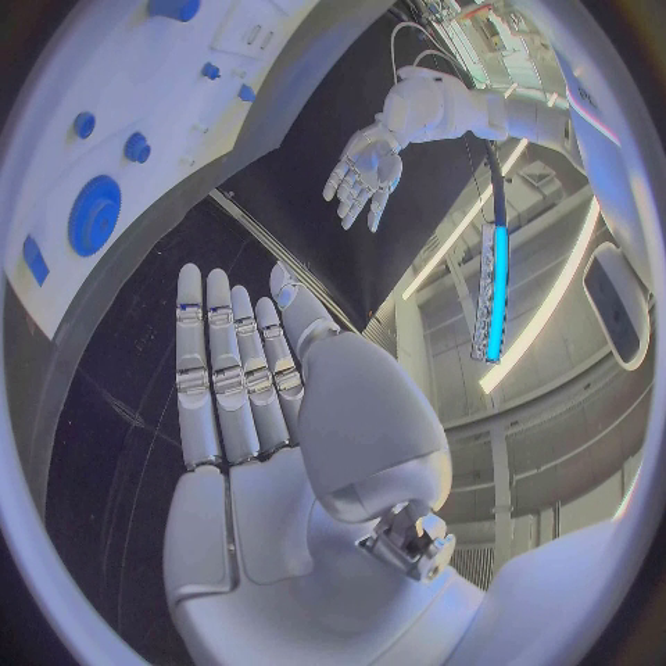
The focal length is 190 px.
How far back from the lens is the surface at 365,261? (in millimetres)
1275 millimetres.
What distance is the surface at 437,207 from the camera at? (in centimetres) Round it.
113 centimetres.
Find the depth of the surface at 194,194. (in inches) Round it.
11 inches.
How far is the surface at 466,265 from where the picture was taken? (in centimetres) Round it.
267 centimetres.
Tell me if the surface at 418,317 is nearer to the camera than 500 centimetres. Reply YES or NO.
YES.
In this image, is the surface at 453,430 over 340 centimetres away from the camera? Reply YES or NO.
NO.
